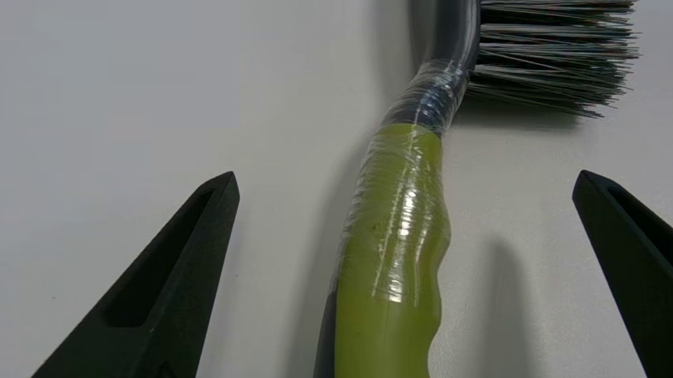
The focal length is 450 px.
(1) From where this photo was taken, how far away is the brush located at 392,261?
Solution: It's roughly 0.10 m from the lens.
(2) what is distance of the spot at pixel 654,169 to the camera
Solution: Its depth is about 0.16 m.
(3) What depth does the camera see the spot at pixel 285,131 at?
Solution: Maybe 0.16 m.
